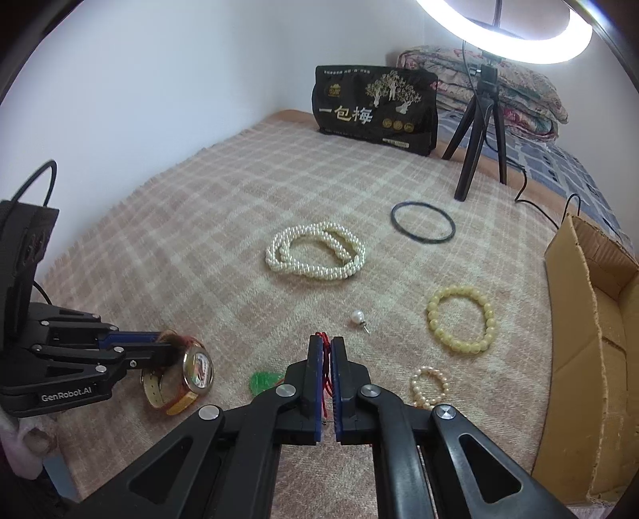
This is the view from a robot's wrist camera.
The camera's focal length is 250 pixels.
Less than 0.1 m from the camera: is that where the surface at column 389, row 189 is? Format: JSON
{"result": false}
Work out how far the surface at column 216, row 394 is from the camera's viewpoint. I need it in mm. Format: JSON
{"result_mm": 138}
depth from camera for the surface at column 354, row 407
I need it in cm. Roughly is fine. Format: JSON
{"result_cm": 7}
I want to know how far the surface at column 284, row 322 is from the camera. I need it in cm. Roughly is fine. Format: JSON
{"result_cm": 17}
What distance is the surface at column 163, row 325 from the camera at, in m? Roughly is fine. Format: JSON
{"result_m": 0.17}
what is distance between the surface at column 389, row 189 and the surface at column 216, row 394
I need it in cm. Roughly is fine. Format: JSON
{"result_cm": 28}
